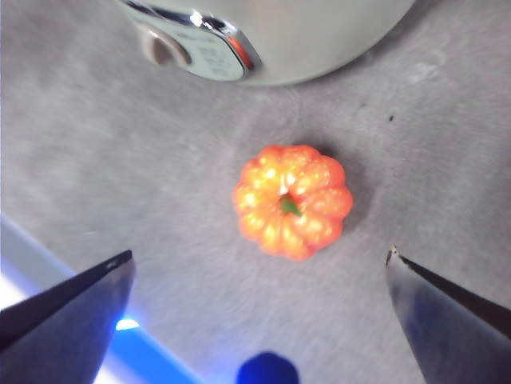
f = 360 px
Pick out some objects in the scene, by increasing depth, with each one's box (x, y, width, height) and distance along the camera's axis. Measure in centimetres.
white rice cooker: [116, 0, 298, 85]; 21.8 cm
orange toy pumpkin: [233, 145, 120, 115]; 25.0 cm

